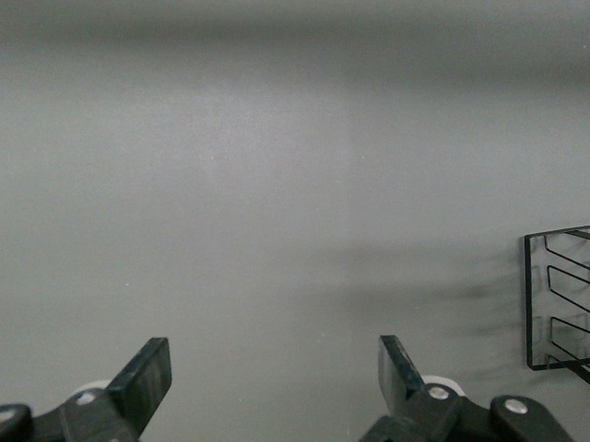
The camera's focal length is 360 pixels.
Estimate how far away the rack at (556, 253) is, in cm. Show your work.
Actual size ~ 22.9 cm
Edge pixels: (557, 230), (557, 367)
Size in pixels = 367 - 230 = 137 px
Depth = focal length * actual size / size in pixels = 360 * 22.9 / 137 = 60.2 cm
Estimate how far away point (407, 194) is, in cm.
55.3
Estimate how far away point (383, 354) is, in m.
0.14
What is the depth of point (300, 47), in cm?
52.3
